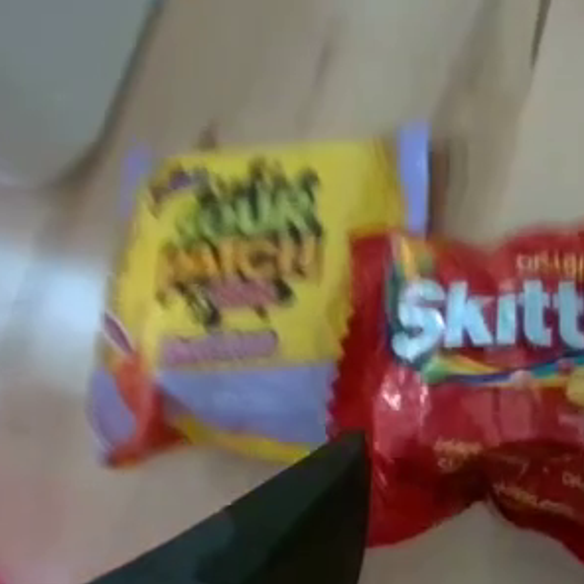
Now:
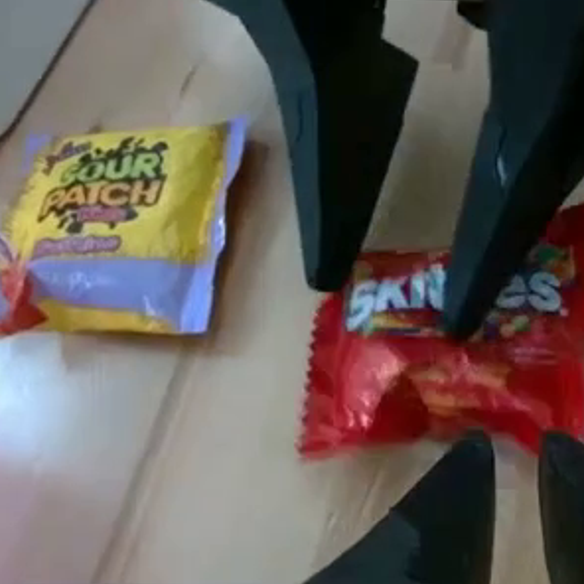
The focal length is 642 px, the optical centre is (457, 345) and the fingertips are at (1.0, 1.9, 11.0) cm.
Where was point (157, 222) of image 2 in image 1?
[322, 302]
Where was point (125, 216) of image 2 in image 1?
[276, 295]
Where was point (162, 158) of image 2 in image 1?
[313, 197]
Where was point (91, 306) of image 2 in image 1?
[250, 434]
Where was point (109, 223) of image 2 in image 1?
[257, 309]
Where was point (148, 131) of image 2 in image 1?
[285, 147]
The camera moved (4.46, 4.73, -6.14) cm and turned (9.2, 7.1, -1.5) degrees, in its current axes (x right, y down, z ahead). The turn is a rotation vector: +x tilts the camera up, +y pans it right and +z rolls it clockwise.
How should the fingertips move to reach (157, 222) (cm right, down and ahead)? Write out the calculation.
Match in image 1: (322, 302)
Lens distortion: small
With the camera's turn undone = (322, 302) rotated by (-9.2, -7.1, 1.5) degrees = (236, 401)
Disparity in y = 401 − 222 = 179 px
Pixels from centre = 401 − 345 = 56 px
Depth = (focal length × move down − pixels from centre × move ahead) / disparity = (642 × 4.73 − 56 × (-6.14)) / 179 = (3036.66 − (-343.84)) / 179 = 3380.5 / 179 = 18.9 cm
Right of the camera = (x − centre x) × depth / focal length = (157 − 457) × 18.9 / 642 = -8.8 cm
Down from the camera = (y − centre y) × depth / focal length = (222 − 345) × 18.9 / 642 = -3.6 cm
From the fingertips = (right, down, depth) − fingertips = (-8.8, -3.6, 18.9) − (1.0, 1.9, 11.0) = (-9.8, -5.5, 7.9) cm
Between the fingers? no
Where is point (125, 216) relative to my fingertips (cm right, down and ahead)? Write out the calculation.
Match in image 1: (276, 295)
Lens distortion: small
With the camera's turn undone = (276, 295) rotated by (-9.2, -7.1, 1.5) degrees = (187, 392)
Disparity in y = 392 − 216 = 176 px
Pixels from centre = 392 − 345 = 47 px
Depth = (focal length × move down − pixels from centre × move ahead) / disparity = (642 × 4.73 − 47 × (-6.14)) / 176 = (3036.66 − (-288.58)) / 176 = 3325.24 / 176 = 18.9 cm
Right of the camera ≈ -9.9 cm
Down from the camera ≈ -3.9 cm
From the fingertips = (right, down, depth) − fingertips = (-9.9, -3.9, 18.9) − (1.0, 1.9, 11.0) = (-10.9, -5.8, 7.9) cm
Between the fingers? no
